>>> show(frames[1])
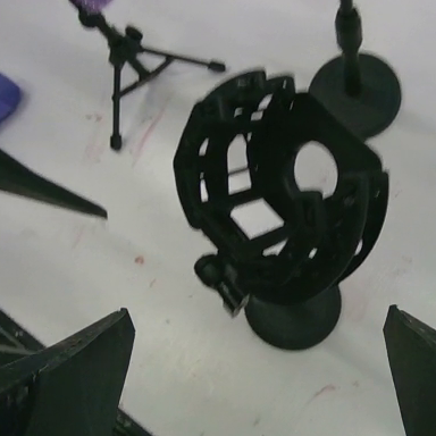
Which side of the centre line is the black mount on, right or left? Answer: Right.
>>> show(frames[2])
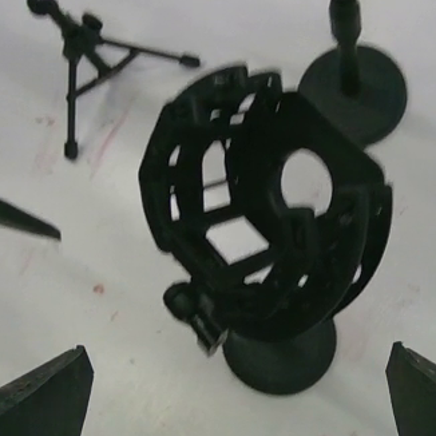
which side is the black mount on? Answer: Right.
